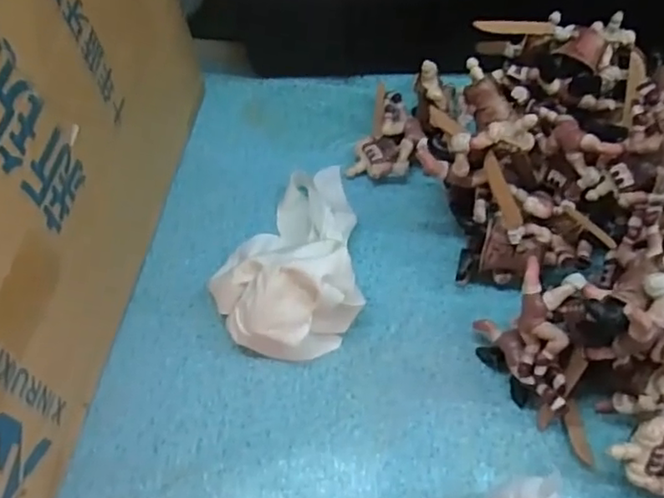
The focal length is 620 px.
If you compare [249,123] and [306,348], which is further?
[249,123]

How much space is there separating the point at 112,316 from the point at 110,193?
76 mm

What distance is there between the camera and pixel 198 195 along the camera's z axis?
0.425m

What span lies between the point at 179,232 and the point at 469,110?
203 mm

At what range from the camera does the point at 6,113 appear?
24.2 centimetres

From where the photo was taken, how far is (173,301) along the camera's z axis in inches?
14.98

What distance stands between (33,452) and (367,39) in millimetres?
322

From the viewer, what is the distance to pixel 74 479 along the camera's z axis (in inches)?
12.93

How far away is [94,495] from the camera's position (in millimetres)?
322

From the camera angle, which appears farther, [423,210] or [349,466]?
[423,210]

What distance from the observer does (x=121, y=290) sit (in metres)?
0.373

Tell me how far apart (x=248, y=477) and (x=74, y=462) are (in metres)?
0.097

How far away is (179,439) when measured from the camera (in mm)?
334

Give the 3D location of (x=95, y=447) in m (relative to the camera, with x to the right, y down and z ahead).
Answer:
(-0.129, 0.109, 0.337)

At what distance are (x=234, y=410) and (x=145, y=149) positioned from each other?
167 millimetres

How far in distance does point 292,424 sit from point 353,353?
0.173 ft

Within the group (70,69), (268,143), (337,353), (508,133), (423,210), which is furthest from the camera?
(268,143)

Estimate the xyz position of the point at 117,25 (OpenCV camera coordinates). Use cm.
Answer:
(-11.3, -11.8, 32.3)

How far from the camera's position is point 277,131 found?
1.477 ft

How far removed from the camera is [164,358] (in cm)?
36.4

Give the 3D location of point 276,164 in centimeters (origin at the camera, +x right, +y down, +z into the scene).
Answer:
(-3.9, -6.0, 43.5)

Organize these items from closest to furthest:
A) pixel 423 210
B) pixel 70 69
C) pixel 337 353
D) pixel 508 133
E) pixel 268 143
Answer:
pixel 70 69
pixel 508 133
pixel 337 353
pixel 423 210
pixel 268 143

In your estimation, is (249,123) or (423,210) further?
(249,123)
